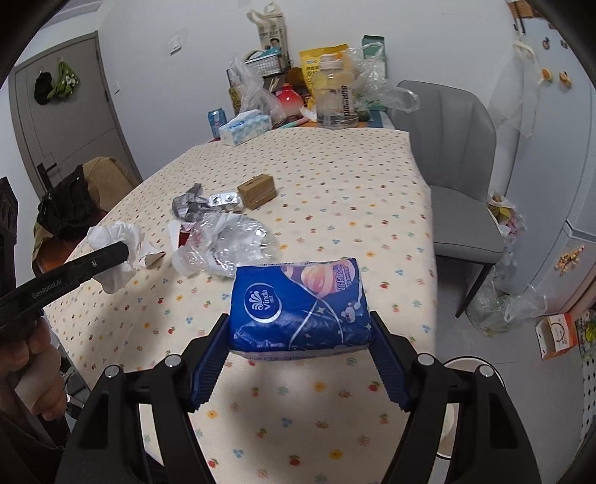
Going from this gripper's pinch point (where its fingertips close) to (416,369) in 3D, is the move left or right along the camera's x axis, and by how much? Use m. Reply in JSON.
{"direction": "right", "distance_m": 0.042}

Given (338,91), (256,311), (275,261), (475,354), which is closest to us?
(256,311)

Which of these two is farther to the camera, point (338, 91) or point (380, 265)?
point (338, 91)

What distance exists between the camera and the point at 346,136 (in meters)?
0.499

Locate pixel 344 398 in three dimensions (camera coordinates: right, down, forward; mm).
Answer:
(31, 95, 128)

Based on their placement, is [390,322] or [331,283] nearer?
[331,283]

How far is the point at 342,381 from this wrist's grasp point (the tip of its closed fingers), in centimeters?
5.8

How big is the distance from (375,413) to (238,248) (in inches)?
7.36

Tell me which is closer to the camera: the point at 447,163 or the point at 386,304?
the point at 386,304

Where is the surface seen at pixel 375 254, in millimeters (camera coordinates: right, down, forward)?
(76, -1, 217)

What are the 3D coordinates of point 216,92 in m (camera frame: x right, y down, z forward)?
(-0.445, -0.889, 0.957)

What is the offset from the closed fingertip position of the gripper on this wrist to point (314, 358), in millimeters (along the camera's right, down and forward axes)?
(10, 38, 24)

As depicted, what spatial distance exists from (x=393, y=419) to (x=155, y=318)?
0.753 feet

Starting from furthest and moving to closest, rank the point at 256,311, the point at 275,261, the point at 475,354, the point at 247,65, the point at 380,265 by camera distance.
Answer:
the point at 475,354 > the point at 247,65 > the point at 275,261 > the point at 380,265 > the point at 256,311

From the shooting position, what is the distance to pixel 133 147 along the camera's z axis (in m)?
1.363

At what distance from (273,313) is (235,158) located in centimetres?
48.8

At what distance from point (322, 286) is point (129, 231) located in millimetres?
179

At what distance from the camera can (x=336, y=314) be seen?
0.348ft

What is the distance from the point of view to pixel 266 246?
23.2 centimetres

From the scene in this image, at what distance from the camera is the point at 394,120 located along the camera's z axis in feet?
2.349

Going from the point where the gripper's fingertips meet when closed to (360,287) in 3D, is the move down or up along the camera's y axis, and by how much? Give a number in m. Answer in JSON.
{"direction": "up", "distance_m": 0.019}

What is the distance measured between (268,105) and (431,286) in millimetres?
772

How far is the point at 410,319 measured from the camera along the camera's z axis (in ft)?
0.530

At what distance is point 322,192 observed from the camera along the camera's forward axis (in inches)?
12.35

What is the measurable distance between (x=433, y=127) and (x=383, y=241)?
0.853 m

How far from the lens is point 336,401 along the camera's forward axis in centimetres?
12.8

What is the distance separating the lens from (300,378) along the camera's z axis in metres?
0.144
